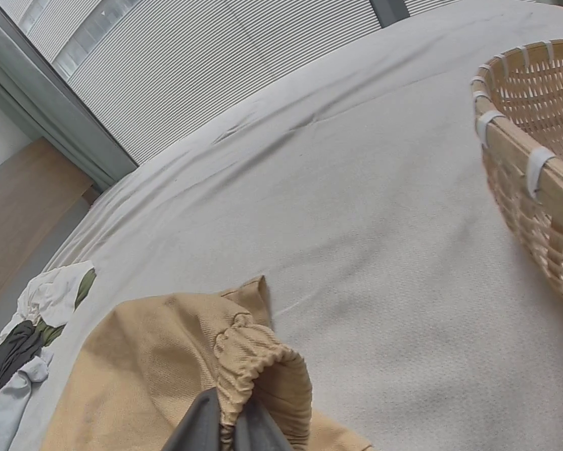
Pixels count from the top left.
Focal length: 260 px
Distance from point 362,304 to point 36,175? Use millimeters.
About 1421 millimetres, straight-line.
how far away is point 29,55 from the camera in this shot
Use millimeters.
Point 29,55 sits about 781 millimetres away.
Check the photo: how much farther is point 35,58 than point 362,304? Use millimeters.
The gap is 665 millimetres.
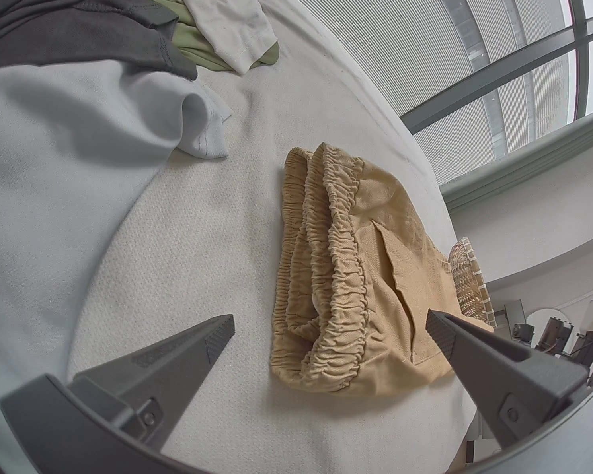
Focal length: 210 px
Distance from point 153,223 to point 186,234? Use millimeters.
About 18 millimetres, straight-line.
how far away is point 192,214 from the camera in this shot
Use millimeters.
Point 192,214 sits about 108 millimetres away.
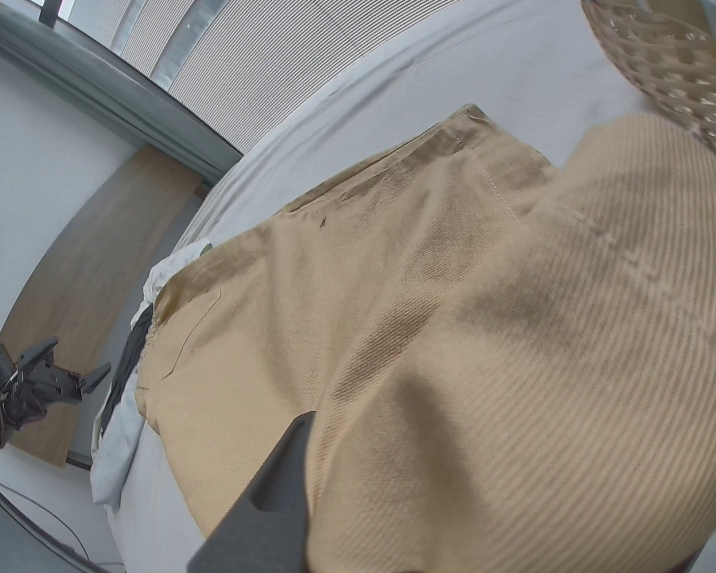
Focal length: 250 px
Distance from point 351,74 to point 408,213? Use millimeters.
About 671 millimetres, straight-line.
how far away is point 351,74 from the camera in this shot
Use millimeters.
Point 351,74 sits about 564 millimetres away.
